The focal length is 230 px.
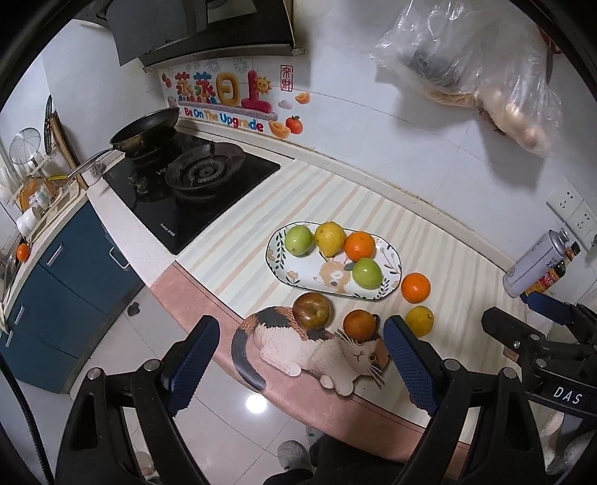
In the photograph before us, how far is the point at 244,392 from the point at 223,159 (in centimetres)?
102.9

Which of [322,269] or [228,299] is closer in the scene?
[228,299]

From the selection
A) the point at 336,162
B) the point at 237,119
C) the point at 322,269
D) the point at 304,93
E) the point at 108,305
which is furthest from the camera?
the point at 108,305

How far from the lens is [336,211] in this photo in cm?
56.4

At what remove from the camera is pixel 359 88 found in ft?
1.430

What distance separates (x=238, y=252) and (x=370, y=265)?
0.900ft

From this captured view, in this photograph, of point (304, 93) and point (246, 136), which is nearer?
point (304, 93)

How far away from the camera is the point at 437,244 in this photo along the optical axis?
1.681 feet

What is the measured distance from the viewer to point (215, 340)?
0.331ft

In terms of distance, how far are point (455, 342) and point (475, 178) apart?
14.68 inches

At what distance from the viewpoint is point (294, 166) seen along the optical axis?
67.6 cm

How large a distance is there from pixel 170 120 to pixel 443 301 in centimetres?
101.1

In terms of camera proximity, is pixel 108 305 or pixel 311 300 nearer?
pixel 311 300

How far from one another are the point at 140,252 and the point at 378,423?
633 millimetres

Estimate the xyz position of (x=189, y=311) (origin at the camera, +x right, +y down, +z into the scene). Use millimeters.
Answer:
(-215, 134, 400)

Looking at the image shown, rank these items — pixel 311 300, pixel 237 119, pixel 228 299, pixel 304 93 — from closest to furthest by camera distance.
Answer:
pixel 311 300 < pixel 228 299 < pixel 304 93 < pixel 237 119

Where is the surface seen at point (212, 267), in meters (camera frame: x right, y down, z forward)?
(-0.183, 0.052, 0.461)

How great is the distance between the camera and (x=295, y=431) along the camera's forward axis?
0.820m

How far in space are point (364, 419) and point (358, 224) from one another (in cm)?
42.5

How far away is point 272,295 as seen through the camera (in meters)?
0.428

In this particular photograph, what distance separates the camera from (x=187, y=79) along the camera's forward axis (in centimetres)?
68.6

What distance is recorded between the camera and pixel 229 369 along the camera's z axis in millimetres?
349

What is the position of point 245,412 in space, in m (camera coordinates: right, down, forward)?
(-0.263, 0.821, 0.867)
